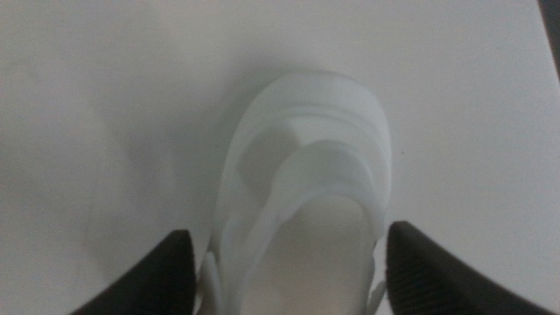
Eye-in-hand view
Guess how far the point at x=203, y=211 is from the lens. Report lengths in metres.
Around 0.136 m.
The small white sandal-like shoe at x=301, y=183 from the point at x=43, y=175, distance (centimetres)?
It comes to 8.6 cm.
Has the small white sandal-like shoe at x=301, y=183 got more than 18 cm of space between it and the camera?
No.
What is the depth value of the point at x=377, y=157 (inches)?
Looks like 5.1 in.
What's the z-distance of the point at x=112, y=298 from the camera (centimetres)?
The point at x=112, y=298 sits about 8.1 cm away.
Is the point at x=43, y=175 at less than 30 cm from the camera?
Yes.
